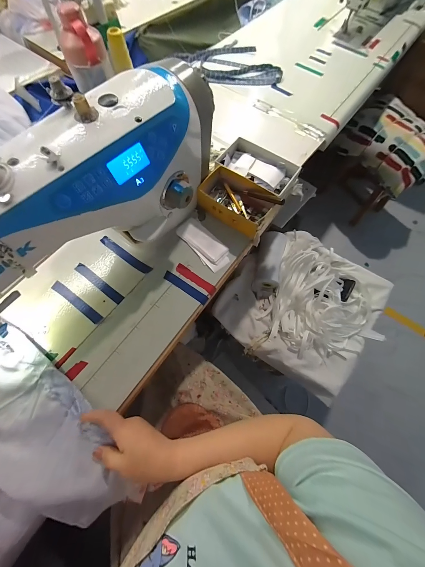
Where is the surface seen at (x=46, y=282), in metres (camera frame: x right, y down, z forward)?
(-0.309, -0.002, 0.424)

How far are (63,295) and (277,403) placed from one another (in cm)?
96.3

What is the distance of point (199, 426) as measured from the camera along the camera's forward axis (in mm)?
471

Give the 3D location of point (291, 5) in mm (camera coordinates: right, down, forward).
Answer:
(312, -1101, 901)

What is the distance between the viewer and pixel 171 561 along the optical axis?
0.719 ft

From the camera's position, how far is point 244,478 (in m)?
0.245

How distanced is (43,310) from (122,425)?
249mm

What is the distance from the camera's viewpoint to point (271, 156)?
498 mm

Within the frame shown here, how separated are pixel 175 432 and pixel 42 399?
0.260m

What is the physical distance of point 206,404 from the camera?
0.480 m

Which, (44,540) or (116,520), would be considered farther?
(44,540)

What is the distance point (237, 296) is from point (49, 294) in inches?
18.03

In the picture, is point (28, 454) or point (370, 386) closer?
point (28, 454)

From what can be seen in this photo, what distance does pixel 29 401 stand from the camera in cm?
34.4

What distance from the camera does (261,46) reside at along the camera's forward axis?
0.763 m

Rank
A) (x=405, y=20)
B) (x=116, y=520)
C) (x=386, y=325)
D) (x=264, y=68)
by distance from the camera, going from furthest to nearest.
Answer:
(x=386, y=325) → (x=405, y=20) → (x=264, y=68) → (x=116, y=520)

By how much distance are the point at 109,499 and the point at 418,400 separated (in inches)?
56.80

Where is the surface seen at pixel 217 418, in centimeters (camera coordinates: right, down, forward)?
(1.0, 28.0, 47.2)

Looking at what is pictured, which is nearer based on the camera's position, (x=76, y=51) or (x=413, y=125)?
(x=76, y=51)

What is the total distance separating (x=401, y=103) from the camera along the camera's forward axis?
104.6 centimetres

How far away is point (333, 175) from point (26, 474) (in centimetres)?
176.1

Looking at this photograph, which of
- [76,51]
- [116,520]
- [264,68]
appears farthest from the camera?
[264,68]

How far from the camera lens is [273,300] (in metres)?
0.662
